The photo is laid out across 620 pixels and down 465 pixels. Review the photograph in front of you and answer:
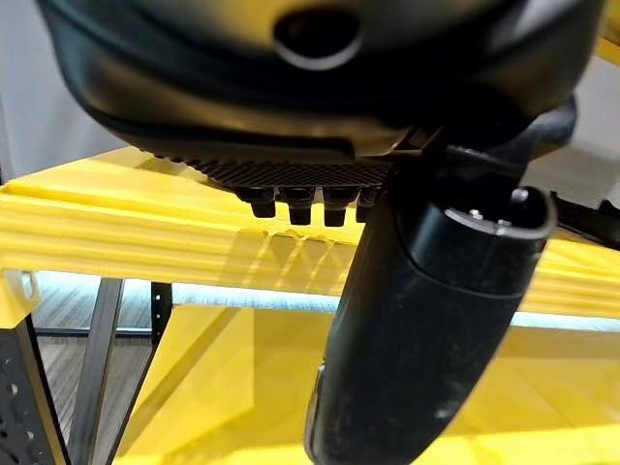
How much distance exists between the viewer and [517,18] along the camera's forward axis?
3.9 centimetres

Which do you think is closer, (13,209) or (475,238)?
(475,238)

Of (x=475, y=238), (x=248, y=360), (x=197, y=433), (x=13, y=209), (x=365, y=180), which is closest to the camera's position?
(x=475, y=238)

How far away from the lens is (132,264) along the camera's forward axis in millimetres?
204

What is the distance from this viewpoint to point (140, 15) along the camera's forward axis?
38 millimetres

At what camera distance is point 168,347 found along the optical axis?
0.603 metres

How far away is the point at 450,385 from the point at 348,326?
2.5cm

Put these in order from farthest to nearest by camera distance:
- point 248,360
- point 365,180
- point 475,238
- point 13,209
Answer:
point 248,360 → point 13,209 → point 365,180 → point 475,238

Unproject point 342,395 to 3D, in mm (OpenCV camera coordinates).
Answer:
(4, 37, 72)

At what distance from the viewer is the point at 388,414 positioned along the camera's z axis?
0.069 m

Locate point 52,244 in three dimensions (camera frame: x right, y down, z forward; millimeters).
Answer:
(-174, 0, 187)

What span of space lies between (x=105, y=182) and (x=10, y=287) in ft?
0.301

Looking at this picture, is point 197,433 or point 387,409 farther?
point 197,433

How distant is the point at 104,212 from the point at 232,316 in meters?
0.590

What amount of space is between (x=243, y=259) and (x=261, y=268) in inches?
0.60

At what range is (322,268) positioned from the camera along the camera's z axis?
0.232 metres

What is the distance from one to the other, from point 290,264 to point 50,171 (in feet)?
0.631

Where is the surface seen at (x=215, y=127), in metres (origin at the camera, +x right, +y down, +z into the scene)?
(-0.019, -0.021, 0.052)

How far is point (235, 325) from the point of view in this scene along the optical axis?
697 mm

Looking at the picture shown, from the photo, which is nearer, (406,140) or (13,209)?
(406,140)

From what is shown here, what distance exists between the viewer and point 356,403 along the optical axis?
0.071m

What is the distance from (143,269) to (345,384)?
0.191m

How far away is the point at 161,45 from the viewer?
0.041m
